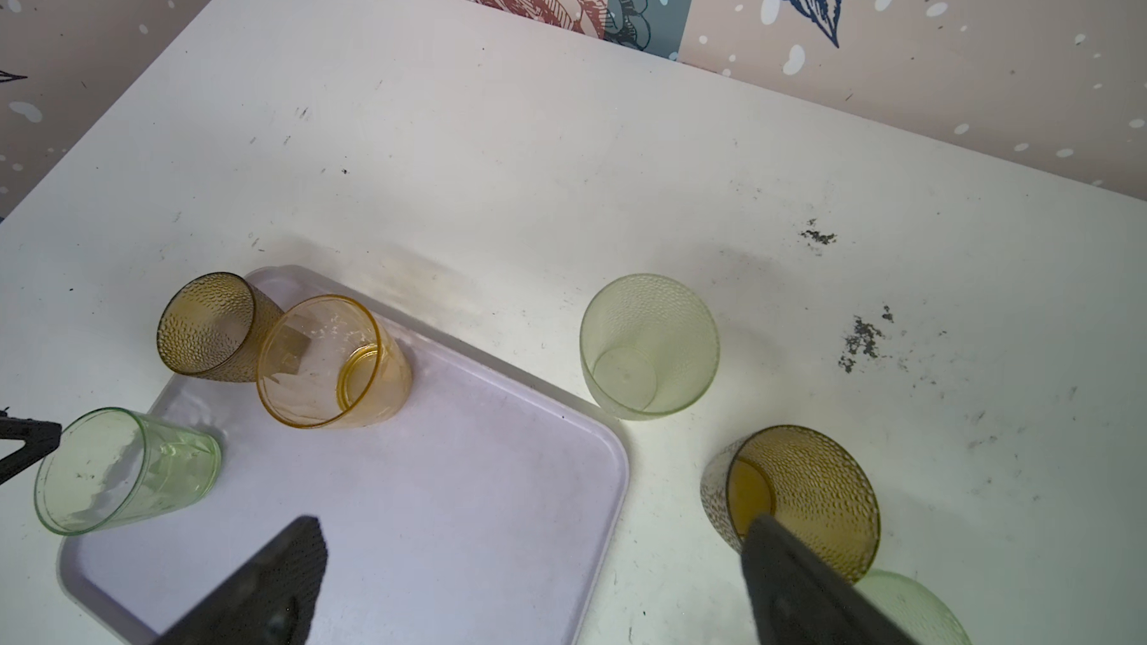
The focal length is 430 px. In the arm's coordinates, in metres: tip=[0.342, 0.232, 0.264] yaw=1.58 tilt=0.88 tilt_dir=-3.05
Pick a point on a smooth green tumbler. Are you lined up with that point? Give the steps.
Smooth green tumbler: at (114, 466)
Going straight down, the gripper lands at: (564, 504)
Gap right in the picture ≈ -0.348 m
Gap up in the picture ≈ 0.028 m
Picture right, in the arm's axes = (cos(yaw), sin(yaw)) = (cos(1.58), sin(1.58)) = (-0.009, 1.000)
Picture up, in the arm's axes = (-sin(yaw), cos(yaw)) = (-1.000, -0.009)
Move = gap right × picture right + gap up × picture up = -0.348 × (-0.009, 1.000) + 0.028 × (-1.000, -0.009) = (-0.025, -0.348) m
Goal = tip + move = (0.342, 0.232) + (-0.025, -0.348) = (0.317, -0.116) m
Distance to move = √((-0.025)² + (-0.348)²) = 0.349 m
Lined up (within 0.02 m)? 0.349 ≥ 0.02, so no
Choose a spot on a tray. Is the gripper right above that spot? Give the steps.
Tray: at (466, 500)
Going straight down, the gripper lands at: (564, 504)
Gap right in the picture ≈ -0.074 m
Gap up in the picture ≈ 0.003 m
Picture right, in the arm's axes = (cos(yaw), sin(yaw)) = (cos(1.58), sin(1.58)) = (-0.009, 1.000)
Picture up, in the arm's axes = (-sin(yaw), cos(yaw)) = (-1.000, -0.009)
Move = gap right × picture right + gap up × picture up = -0.074 × (-0.009, 1.000) + 0.003 × (-1.000, -0.009) = (-0.002, -0.074) m
Goal = tip + move = (0.342, 0.232) + (-0.002, -0.074) = (0.340, 0.158) m
Distance to move = √((-0.002)² + (-0.074)²) = 0.074 m
Lined up (within 0.02 m)? 0.074 ≥ 0.02, so no
